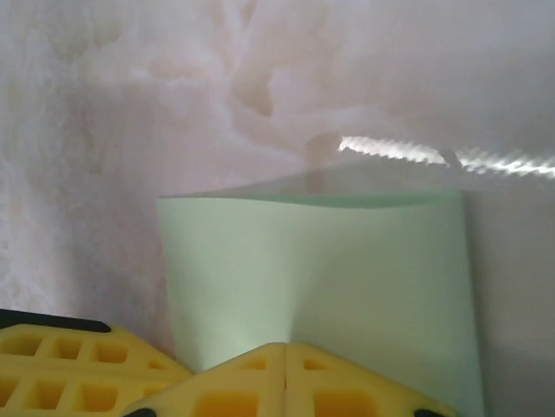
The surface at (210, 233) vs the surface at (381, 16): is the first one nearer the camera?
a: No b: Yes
a
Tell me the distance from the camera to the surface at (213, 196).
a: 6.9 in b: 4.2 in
b
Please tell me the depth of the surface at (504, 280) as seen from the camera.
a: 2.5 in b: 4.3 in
a
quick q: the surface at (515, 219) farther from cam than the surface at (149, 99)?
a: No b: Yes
a
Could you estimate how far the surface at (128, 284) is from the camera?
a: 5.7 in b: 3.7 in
a
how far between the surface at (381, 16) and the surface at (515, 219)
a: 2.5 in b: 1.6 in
b
